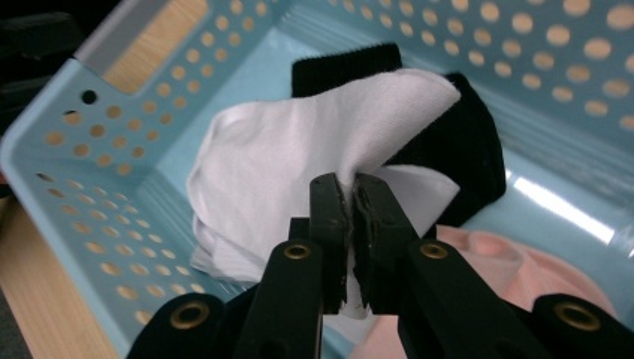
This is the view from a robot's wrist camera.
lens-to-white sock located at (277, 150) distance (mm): 175
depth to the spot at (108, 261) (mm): 146
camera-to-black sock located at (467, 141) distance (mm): 156
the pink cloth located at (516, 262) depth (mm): 138
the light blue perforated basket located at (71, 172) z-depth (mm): 191
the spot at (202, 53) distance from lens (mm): 219
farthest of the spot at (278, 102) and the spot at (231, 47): spot at (231, 47)
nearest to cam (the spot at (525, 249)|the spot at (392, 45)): spot at (525, 249)
